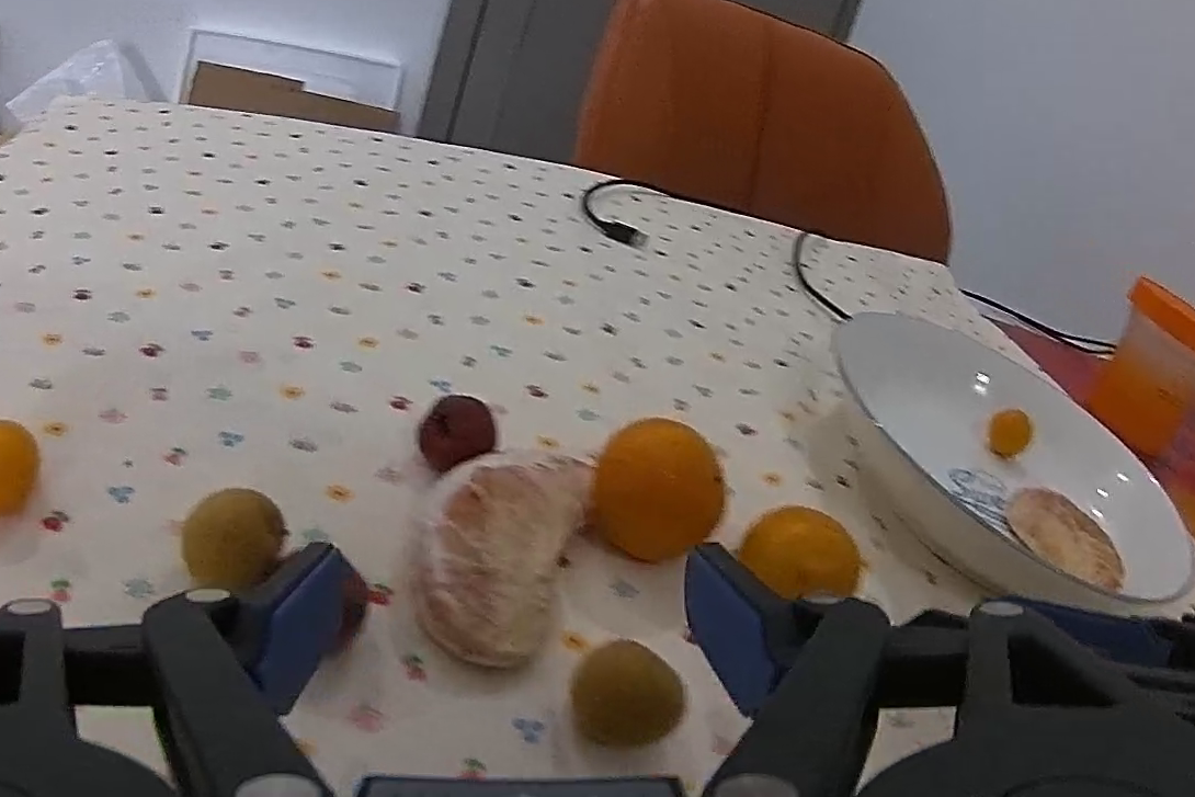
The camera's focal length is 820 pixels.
Toward the peeled pomelo segment: must the white plate located at x=925, y=391 shift left or right in the frame?
left
Is the orange located at x=658, y=505 thinner than 2 centimetres across? Reply YES or NO.
NO
What is the camera-frame offset (left/right, up/down, forward/back) of the white plate located at x=925, y=391 relative to the orange located at x=658, y=505? Report lengths in centimeters. Round it. Use signs: + is right and up and forward.
[+17, +3, +15]
